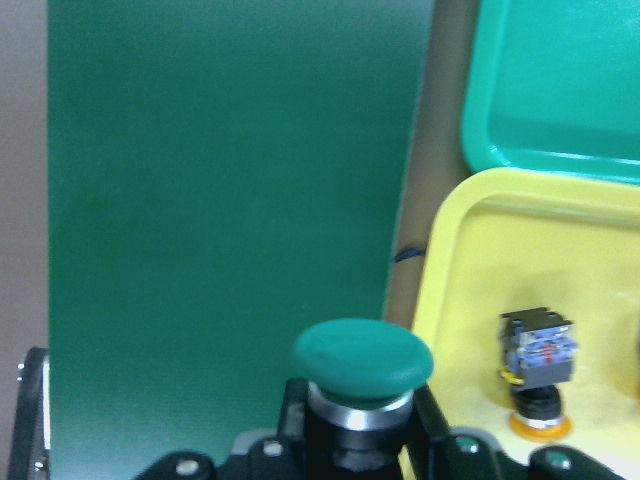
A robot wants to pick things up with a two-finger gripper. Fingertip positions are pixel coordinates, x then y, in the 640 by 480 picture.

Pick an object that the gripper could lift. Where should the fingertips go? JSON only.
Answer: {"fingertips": [[467, 374], [586, 358]]}

